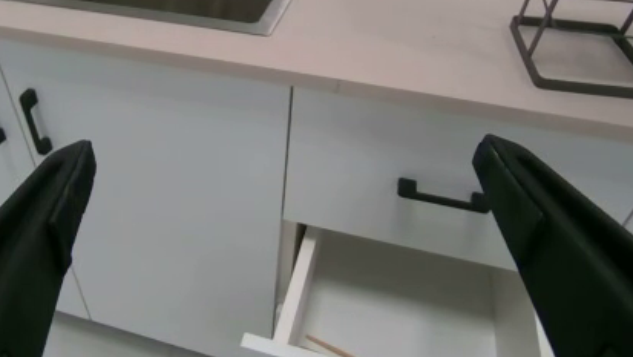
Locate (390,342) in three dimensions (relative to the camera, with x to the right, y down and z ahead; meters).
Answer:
(0.106, 0.244, 0.757)

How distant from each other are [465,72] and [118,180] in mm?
469

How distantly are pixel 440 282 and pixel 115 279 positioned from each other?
55.5 centimetres

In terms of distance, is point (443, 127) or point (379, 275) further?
point (379, 275)

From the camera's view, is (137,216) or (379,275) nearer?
(137,216)

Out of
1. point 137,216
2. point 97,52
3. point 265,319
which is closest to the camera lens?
point 97,52

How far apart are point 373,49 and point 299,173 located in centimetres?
16.9

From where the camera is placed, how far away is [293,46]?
0.557m

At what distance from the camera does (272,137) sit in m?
0.592

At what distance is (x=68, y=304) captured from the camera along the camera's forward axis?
94.0 cm

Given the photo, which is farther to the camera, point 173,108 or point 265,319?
point 265,319

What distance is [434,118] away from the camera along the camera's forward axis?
54.2 cm

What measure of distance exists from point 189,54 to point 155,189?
234 mm

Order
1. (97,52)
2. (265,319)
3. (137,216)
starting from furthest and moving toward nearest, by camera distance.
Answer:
(265,319) > (137,216) > (97,52)

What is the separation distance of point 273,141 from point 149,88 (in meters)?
0.160

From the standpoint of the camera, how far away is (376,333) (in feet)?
2.506

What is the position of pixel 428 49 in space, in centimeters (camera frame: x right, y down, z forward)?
(12.2, -14.3, 57.9)

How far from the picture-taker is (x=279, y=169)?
62.1cm

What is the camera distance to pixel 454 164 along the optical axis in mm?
577

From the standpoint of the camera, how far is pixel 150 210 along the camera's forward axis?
2.345 feet

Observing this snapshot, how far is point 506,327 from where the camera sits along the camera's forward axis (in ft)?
2.448

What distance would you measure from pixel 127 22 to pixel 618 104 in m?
0.526

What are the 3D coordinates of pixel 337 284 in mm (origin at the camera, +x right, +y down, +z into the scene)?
(32, 171, 816)
